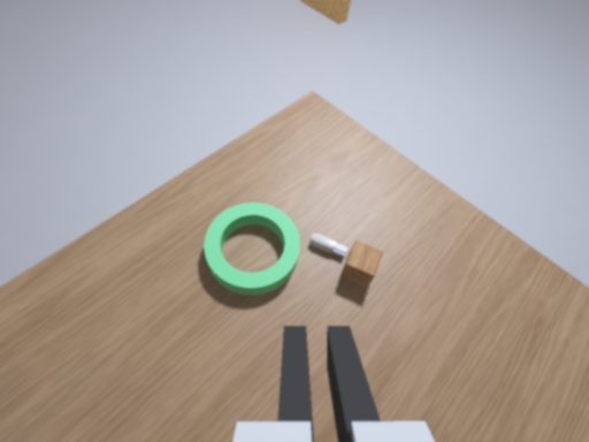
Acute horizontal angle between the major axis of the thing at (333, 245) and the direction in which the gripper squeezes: 24°
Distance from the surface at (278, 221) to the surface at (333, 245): 7.2 cm
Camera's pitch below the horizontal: 59°
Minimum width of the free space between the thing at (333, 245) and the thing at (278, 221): 1.5 cm
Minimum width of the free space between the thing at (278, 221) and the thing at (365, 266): 5.4 cm
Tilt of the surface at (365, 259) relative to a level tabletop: 0°
